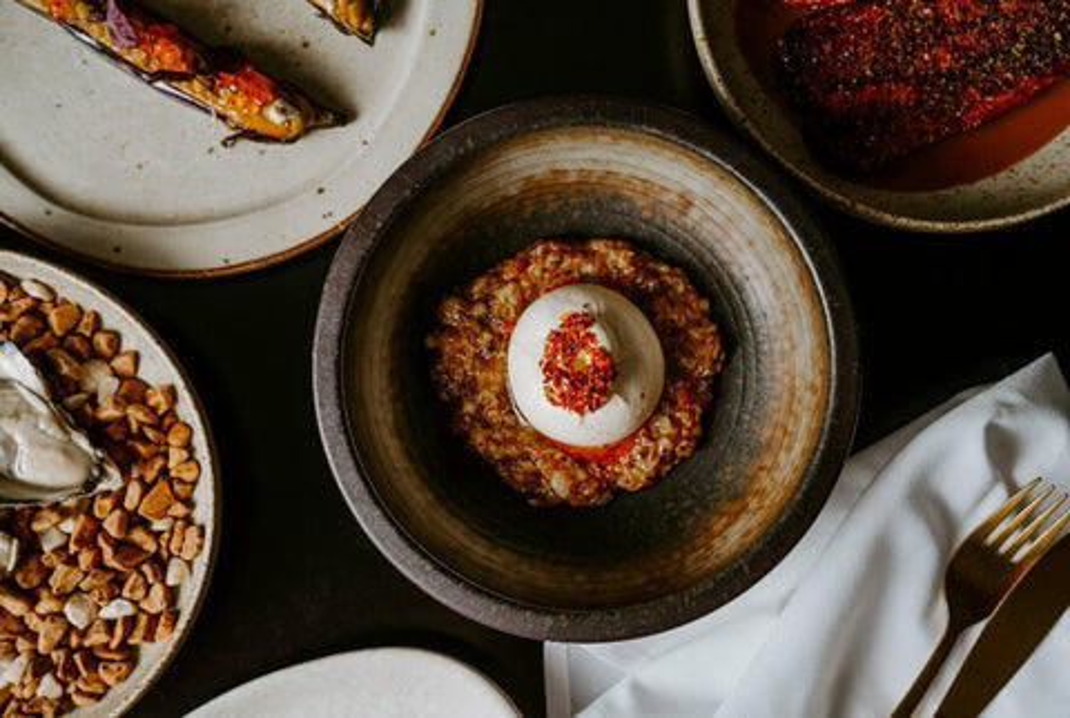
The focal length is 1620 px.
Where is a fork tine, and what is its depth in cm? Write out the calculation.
Position in the image: (1024, 518)
Opposite edges: (993, 545), (1053, 489)
Size in pixels = sqrt((1053 - 993)^2 + (545 - 489)^2) = 82 px
Actual size ≈ 3.6 cm
Distance from the camera = focal length * actual size / size in pixels = 1620 * 3.6 / 82 = 71.1 cm
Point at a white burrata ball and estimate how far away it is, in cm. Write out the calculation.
Position in the image: (607, 335)
Opposite edges: (549, 293), (623, 438)
Size in pixels = sqrt((623 - 549)^2 + (438 - 293)^2) = 163 px
Actual size ≈ 6.7 cm
Distance from the camera = focal length * actual size / size in pixels = 1620 * 6.7 / 163 = 66.6 cm
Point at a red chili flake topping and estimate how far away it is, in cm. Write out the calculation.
Position in the image: (576, 366)
Opposite edges: (569, 313), (582, 413)
Size in pixels = sqrt((582 - 569)^2 + (413 - 313)^2) = 101 px
Actual size ≈ 4.1 cm
Distance from the camera = focal length * actual size / size in pixels = 1620 * 4.1 / 101 = 65.8 cm
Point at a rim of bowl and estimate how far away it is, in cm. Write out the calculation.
Position in the image: (384, 221)
Opposite edges: (509, 632), (647, 101)
Size in pixels = sqrt((647 - 509)^2 + (632 - 101)^2) = 549 px
Actual size ≈ 21.5 cm
Distance from the camera = focal length * actual size / size in pixels = 1620 * 21.5 / 549 = 63.4 cm
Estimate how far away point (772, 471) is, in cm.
66.6
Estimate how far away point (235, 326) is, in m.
0.746
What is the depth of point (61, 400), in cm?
73.7
